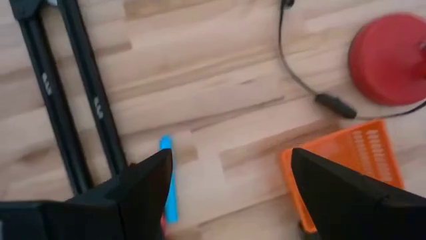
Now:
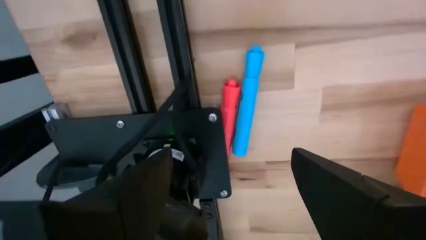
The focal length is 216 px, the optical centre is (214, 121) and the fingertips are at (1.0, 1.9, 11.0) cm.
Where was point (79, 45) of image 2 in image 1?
[32, 161]
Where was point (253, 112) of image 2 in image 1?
[174, 183]
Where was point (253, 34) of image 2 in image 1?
[161, 129]
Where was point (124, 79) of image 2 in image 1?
[70, 178]
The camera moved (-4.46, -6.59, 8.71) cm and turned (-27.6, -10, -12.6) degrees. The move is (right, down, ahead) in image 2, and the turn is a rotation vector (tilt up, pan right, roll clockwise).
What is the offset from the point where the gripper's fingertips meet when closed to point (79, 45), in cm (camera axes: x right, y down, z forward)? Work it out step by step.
In image 1: (32, 161)
Lens distortion: small
With the camera's turn undone = (32, 161) rotated by (27.6, 10, 12.6) degrees = (86, 21)
Shift in y = 21 - 45 = -24 px
Pixels from centre = 21 - 121 = -100 px
Depth = (focal length × move down - pixels from centre × move ahead) / shift = (216 × (-6.59) - (-100) × 8.71) / (-24) = (-1423.44 - (-871)) / (-24) = -552.44 / (-24) = 23.0 cm
Right of the camera ≈ -14.6 cm
Down from the camera ≈ -8.2 cm
Offset = (right, down, depth) - fingertips = (-14.6, -8.2, 23.0) - (1.0, 1.9, 11.0) = (-15.6, -10.1, 12.0) cm
Is that point where the fingertips would close? no
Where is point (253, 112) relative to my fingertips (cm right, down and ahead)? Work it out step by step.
In image 1: (174, 183)
Lens distortion: small
With the camera's turn undone = (174, 183) rotated by (27.6, 10, 12.6) degrees = (212, 71)
Shift in x = 212 - 253 = -41 px
Pixels from centre = 212 - 214 = -2 px
Depth = (focal length × move right - pixels from centre × move ahead) / shift = (216 × (-4.46) - (-2) × 8.71) / (-41) = (-963.36 - (-17.42)) / (-41) = -945.94 / (-41) = 23.1 cm
Right of the camera = (x - centre x) × depth / focal length = (253 - 214) × 23.1 / 216 = 4.2 cm
Down from the camera = (y - centre y) × depth / focal length = (112 - 121) × 23.1 / 216 = -1.0 cm
Offset = (right, down, depth) - fingertips = (4.2, -1.0, 23.1) - (1.0, 1.9, 11.0) = (3.2, -2.9, 12.1) cm
Is that point where the fingertips would close? no
